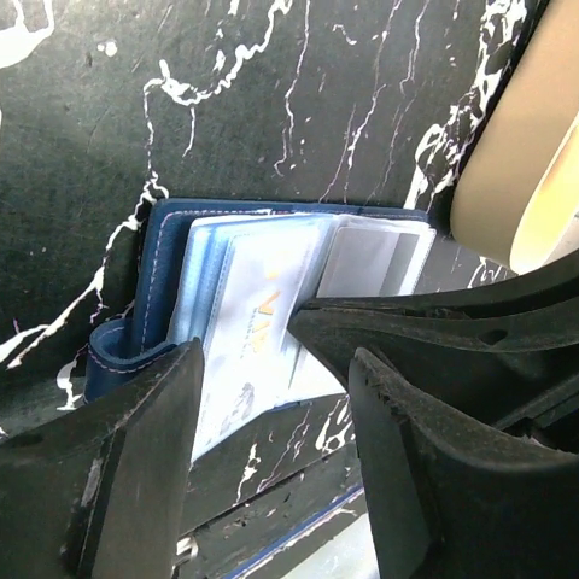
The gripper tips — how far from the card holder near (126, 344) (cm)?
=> 4.7 cm
